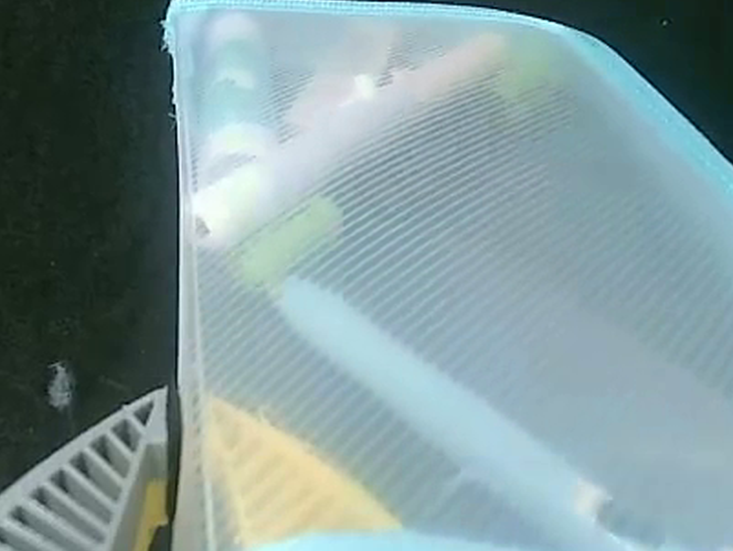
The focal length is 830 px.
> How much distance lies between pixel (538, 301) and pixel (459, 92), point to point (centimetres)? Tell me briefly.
The distance of pixel (538, 301) from pixel (459, 92) is about 7.3 centimeters.
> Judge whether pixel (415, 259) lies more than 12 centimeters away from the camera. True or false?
true
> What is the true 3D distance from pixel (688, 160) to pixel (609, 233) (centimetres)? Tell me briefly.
Pixel (609, 233) lies at a distance from pixel (688, 160) of about 3.2 centimeters.
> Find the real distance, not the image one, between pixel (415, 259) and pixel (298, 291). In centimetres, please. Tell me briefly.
The segment joining pixel (415, 259) and pixel (298, 291) has a length of 3.5 centimeters.
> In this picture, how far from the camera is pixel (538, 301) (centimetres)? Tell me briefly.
Along the camera's viewing axis, pixel (538, 301) is 24.0 centimeters out.
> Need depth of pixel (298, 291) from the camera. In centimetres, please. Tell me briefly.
Pixel (298, 291) appears at a camera distance of 22.9 centimeters.
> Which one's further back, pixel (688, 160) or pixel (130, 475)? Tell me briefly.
Between pixel (688, 160) and pixel (130, 475), the one lying at greater depth is pixel (688, 160).
